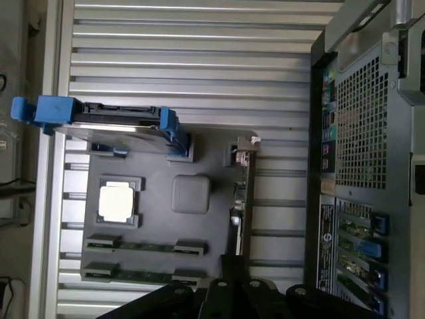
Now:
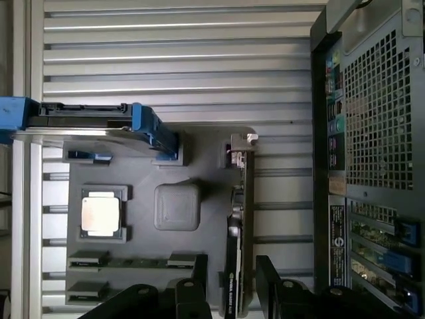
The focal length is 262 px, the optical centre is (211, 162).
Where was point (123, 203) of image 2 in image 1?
[136, 192]
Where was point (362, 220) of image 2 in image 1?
[348, 218]
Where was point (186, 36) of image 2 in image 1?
[199, 47]
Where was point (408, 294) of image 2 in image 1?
[379, 276]
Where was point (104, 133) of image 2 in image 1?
[134, 129]
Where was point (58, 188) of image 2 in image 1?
[77, 177]
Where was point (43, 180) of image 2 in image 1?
[65, 169]
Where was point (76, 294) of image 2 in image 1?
[91, 272]
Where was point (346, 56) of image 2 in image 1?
[340, 74]
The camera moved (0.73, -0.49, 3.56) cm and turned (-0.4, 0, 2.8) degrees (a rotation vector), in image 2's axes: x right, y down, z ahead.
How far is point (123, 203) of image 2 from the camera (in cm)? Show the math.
In image 1: (136, 192)
Lens distortion: small
Without the rotation = (136, 192) rotated by (0.4, 0, -2.8) degrees = (138, 194)
Disparity in x = 138 - 123 = 15 px
Pixels from centre = 138 - 211 = -73 px
Depth = (focal length * move right - pixels from centre * move ahead) / disparity = (262 * 0.73 - (-73) * 3.56) / 15 = (191.26 - (-259.88)) / 15 = 451.14 / 15 = 30.1 cm
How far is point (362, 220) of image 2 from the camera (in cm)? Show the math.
In image 1: (348, 218)
Lens distortion: small
Without the rotation = (348, 218) rotated by (0.4, 0, -2.8) degrees = (350, 209)
Disparity in x = 350 - 362 = -12 px
Pixels from centre = 350 - 211 = 139 px
Depth = (focal length * move right - pixels from centre * move ahead) / disparity = (262 * 0.73 - 139 * 3.56) / (-12) = (191.26 - 494.84) / (-12) = -303.58 / (-12) = 25.3 cm
